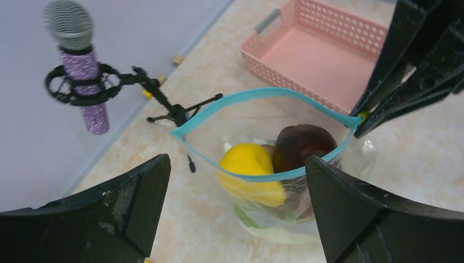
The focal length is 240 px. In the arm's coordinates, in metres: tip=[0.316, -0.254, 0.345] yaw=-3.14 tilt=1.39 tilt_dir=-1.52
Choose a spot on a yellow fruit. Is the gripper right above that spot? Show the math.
Yellow fruit: pixel (247, 160)
Spot straight below the gripper: (283, 228)
Offset right in the image ≈ -0.017 m
Offset up in the image ≈ 0.046 m
Image right, in the arm's axes = (cos(yaw), sin(yaw)) = (cos(-3.14), sin(-3.14)) = (-1.000, -0.002)
Image up, in the arm's axes = (-sin(yaw), cos(yaw)) = (0.002, -1.000)
Move = offset right × image right + offset up × image up = -0.017 × (-1.000, -0.002) + 0.046 × (0.002, -1.000) = (0.017, -0.046) m
New position = tip + move = (0.316, -0.254) + (0.017, -0.046) = (0.333, -0.300) m
Length of the move = √(0.017² + (-0.046)²) = 0.049 m
Lined up (within 0.02 m)? 0.049 ≥ 0.02, so no
